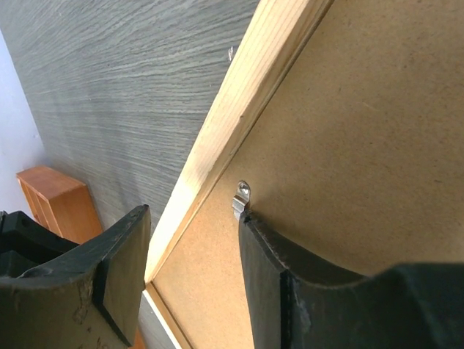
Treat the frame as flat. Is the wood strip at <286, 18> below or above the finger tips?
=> Above.
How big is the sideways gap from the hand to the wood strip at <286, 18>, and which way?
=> 2.8 centimetres to the right.
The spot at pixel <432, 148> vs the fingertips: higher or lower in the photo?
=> Higher.
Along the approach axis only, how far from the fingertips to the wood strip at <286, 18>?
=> 1.0 centimetres.
